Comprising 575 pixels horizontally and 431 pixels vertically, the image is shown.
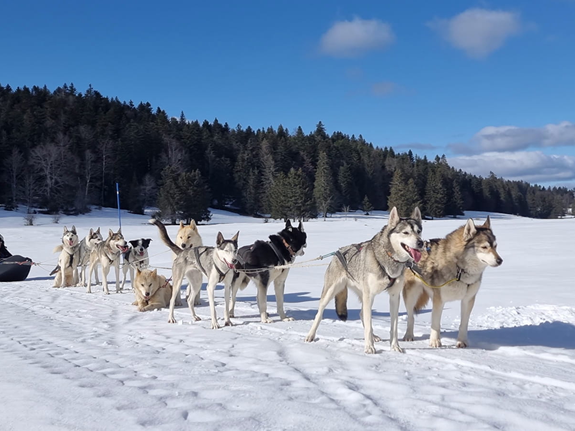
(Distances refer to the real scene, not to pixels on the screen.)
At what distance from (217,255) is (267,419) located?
12.8 feet

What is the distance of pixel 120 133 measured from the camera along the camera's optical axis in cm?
6962

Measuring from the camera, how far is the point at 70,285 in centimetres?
1142

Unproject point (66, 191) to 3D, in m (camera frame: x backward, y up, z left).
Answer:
(-50.82, 2.68, 24.98)

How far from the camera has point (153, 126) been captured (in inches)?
2830

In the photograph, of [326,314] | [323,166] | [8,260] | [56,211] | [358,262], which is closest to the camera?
[358,262]

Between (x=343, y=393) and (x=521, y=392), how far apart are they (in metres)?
1.33

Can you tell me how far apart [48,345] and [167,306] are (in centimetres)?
334

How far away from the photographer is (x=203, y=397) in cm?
312

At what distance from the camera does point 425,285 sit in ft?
17.0

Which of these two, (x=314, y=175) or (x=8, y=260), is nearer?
(x=8, y=260)

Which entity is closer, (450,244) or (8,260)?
(450,244)

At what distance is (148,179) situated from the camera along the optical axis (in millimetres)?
58577

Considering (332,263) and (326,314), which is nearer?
(332,263)

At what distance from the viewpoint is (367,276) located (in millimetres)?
4882

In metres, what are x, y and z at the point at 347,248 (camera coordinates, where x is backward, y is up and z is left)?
(-5.43, -0.39, -0.70)

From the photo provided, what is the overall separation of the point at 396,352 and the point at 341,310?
4.99 ft

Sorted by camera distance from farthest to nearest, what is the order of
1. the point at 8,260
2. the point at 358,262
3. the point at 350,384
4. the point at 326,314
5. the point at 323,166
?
the point at 323,166 → the point at 8,260 → the point at 326,314 → the point at 358,262 → the point at 350,384

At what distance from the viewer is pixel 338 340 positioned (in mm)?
5202

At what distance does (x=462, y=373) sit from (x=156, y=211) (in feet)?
174

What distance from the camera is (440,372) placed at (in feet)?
13.0

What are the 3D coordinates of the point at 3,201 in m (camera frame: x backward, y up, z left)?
(-52.37, 1.66, 33.25)

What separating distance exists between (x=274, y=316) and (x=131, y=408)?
428 centimetres
